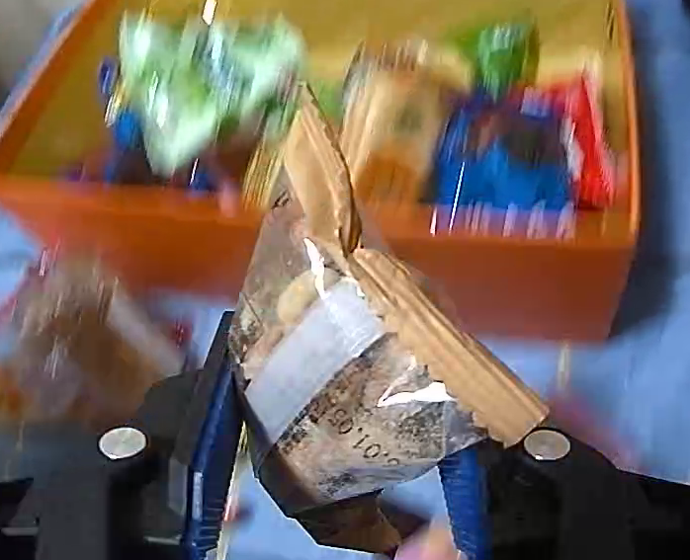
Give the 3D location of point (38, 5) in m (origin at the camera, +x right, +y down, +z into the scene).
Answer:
(-0.346, -0.294, 0.566)

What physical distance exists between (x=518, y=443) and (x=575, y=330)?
0.20m

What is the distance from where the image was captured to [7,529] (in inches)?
2.65

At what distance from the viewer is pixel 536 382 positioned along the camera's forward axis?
287 mm

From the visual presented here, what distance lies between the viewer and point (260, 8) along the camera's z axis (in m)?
0.39

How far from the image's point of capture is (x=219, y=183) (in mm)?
277

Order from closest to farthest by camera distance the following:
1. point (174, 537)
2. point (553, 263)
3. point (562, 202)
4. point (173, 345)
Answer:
point (174, 537)
point (553, 263)
point (562, 202)
point (173, 345)

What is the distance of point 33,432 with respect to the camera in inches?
13.14

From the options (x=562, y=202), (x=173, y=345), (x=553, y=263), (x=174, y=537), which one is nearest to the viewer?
(x=174, y=537)

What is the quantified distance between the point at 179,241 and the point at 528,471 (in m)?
0.23

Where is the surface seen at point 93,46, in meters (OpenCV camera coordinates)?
(-0.168, -0.150, 0.358)

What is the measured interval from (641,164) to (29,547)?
0.35 metres

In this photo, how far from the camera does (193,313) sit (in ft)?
1.16

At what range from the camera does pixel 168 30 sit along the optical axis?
0.28 metres

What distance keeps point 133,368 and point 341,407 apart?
0.24m

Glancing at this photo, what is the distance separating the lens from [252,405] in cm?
9.5

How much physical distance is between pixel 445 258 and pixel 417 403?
0.488 feet

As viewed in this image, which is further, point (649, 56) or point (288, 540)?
point (649, 56)

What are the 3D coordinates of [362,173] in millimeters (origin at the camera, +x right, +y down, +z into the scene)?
(7, -45, 255)

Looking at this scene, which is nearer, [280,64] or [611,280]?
[611,280]

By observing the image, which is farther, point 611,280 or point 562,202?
point 562,202

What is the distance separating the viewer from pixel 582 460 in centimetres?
7.8
